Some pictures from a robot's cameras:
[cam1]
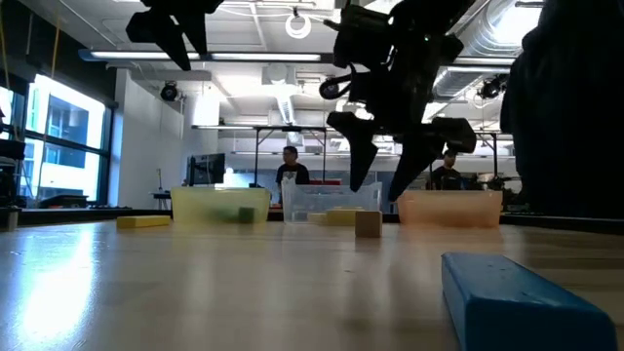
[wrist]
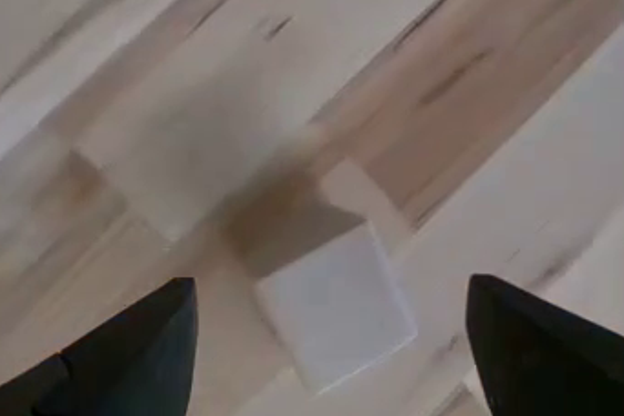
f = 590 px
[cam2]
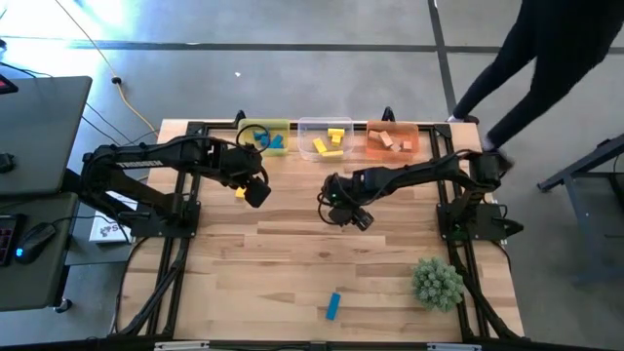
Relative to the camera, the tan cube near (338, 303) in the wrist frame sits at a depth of 13 cm.
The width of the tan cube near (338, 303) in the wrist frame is 3 cm.
